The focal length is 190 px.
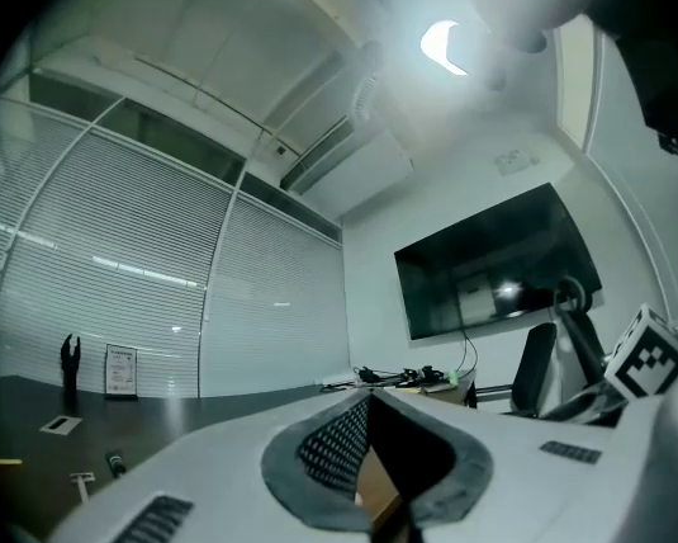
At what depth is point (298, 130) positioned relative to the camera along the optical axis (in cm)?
203.8

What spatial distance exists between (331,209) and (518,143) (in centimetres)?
217.6

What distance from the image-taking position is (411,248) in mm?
1436

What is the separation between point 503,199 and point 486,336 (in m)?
1.189

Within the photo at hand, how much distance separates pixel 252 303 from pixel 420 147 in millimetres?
2427

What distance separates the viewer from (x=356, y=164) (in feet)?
5.612

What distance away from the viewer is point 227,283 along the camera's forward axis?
123.0 cm

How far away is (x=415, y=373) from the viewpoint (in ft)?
3.634

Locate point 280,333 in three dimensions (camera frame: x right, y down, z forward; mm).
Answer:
(-447, 454, 1387)

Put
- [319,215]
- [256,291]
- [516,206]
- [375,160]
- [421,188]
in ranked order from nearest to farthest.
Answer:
[516,206] → [256,291] → [375,160] → [421,188] → [319,215]

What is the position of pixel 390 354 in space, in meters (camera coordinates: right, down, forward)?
(0.429, 0.703, 1.478)

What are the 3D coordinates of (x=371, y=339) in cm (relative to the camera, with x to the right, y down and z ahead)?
(29.4, 62.3, 166.1)

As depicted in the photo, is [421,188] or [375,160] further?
[421,188]

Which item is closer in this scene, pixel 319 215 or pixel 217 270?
pixel 217 270

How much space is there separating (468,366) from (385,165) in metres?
1.839

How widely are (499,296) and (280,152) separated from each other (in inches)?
93.50

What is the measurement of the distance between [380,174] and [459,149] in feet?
3.217

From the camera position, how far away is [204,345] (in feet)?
3.230

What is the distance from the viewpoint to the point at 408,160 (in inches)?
64.90

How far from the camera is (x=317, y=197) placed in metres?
2.089

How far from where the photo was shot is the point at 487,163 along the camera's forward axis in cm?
144.3

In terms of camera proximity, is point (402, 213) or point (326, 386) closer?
point (326, 386)

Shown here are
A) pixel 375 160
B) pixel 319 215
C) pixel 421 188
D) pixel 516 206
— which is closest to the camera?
pixel 516 206
